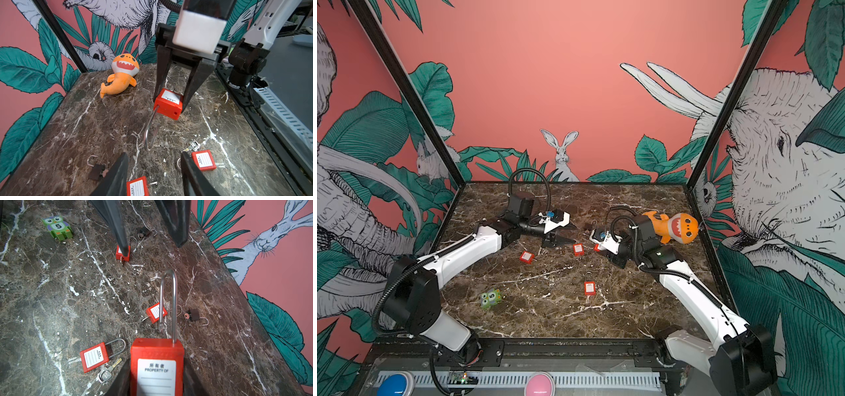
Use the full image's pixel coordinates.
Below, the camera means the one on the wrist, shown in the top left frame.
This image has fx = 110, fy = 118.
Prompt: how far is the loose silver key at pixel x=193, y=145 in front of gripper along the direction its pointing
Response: 5.8 inches

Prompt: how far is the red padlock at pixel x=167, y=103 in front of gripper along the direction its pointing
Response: 2.7 inches

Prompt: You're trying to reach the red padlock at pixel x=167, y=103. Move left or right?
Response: right

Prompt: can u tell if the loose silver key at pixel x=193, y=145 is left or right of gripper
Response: right

